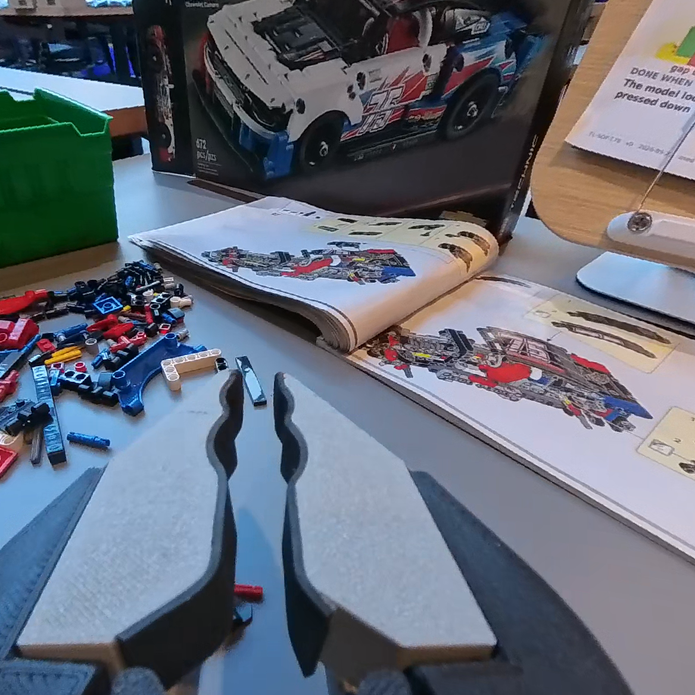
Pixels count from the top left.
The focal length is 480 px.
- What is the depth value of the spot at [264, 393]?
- 28.0cm
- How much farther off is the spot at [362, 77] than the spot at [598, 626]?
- 30.6cm
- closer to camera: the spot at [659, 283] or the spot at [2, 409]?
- the spot at [2, 409]
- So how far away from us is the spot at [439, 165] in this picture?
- 49.1cm
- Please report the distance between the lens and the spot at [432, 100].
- 47.4cm
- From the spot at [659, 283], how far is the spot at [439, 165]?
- 20.7cm
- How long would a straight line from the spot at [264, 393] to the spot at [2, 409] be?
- 15.1cm
